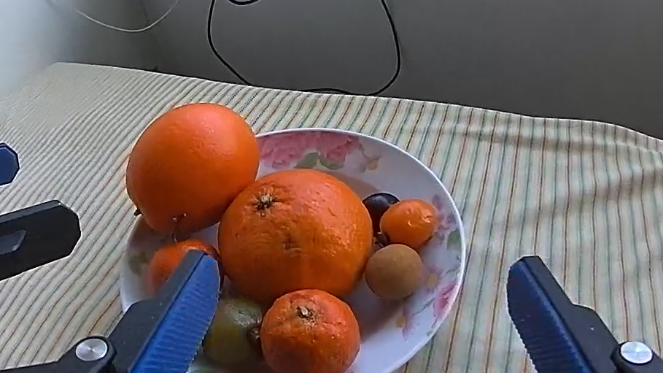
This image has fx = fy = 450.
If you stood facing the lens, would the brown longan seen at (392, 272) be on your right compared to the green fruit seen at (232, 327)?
No.
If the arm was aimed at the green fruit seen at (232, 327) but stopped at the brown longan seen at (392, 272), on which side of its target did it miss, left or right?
Right.
